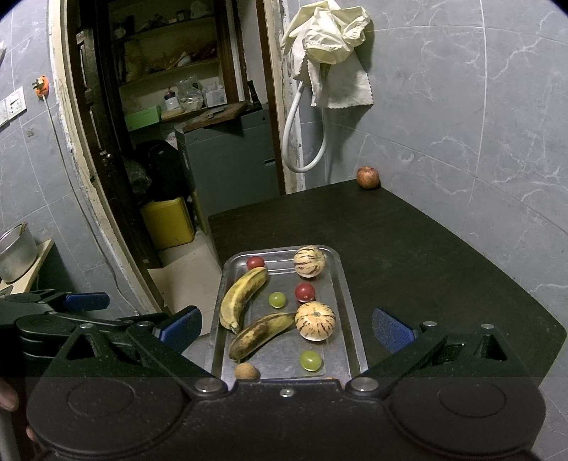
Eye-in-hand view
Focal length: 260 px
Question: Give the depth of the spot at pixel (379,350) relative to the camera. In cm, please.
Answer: 32.1 centimeters.

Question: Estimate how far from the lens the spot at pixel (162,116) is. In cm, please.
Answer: Somewhere near 169.1 centimeters.

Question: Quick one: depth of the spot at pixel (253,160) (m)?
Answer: Roughly 1.283 meters from the viewpoint.

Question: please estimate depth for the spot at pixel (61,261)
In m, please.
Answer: It's about 0.733 meters away.

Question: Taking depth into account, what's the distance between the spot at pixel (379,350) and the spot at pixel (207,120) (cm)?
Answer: My estimate is 116.1 centimeters.

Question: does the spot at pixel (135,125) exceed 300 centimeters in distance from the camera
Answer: Nope.

